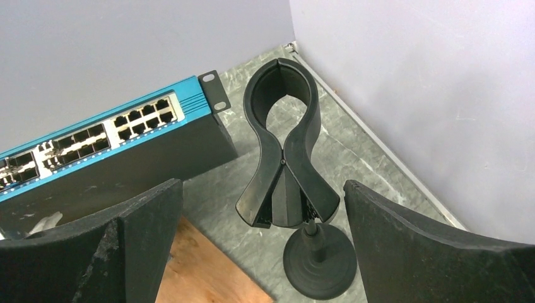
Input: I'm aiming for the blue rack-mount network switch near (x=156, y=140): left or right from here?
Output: left
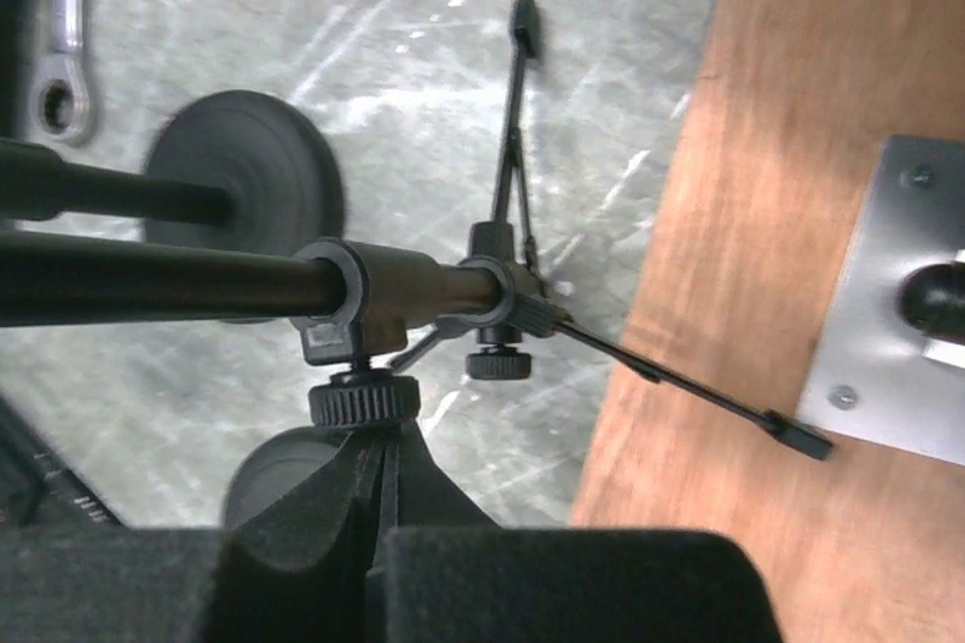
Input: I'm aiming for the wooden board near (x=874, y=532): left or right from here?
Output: right
